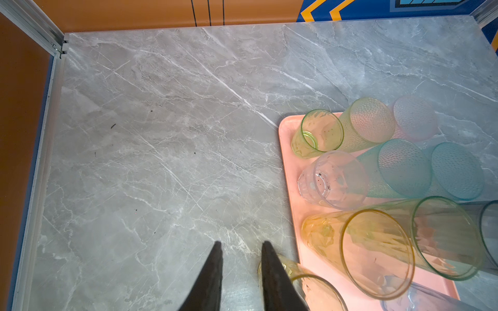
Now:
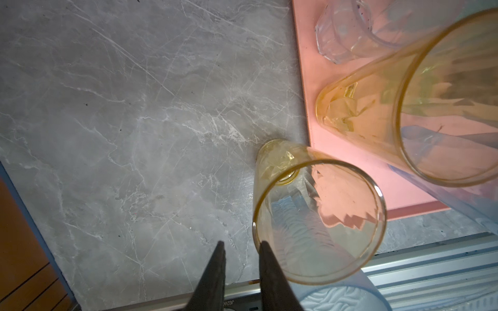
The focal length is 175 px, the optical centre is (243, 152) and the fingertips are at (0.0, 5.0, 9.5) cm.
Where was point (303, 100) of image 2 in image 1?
[292, 225]
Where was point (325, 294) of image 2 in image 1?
out of view
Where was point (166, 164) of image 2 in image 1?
[182, 268]
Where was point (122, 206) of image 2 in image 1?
[128, 310]
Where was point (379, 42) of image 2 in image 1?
[329, 204]
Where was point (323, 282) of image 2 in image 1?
out of view
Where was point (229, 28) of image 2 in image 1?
[246, 174]
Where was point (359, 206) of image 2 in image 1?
out of view
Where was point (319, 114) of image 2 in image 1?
[304, 237]
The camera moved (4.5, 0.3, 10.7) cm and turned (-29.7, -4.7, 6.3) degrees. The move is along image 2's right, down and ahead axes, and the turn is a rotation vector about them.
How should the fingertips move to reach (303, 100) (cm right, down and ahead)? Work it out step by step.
In image 1: (292, 225)
Lens distortion: small, but non-square pixels can throw off triangulation
Depth by eye ~ 22.6 cm
Right of the camera ~ 7.7 cm
Down from the camera ~ -6.3 cm
From the fingertips = (right, down, depth) - fingertips = (7.7, -6.3, 22.6) - (0.0, 5.0, 9.5) = (7.7, -11.3, 13.1) cm
If I closed now, would that point be between the fingertips? no
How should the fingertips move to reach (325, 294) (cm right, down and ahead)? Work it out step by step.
In image 1: out of view, so can't triangulate
Depth by eye ~ 11.9 cm
Right of the camera ~ 5.6 cm
Down from the camera ~ 9.1 cm
From the fingertips = (right, down, depth) - fingertips = (5.6, 9.1, 11.9) - (0.0, 5.0, 9.5) = (5.6, 4.1, 2.4) cm
If I closed now, would that point be between the fingertips? no
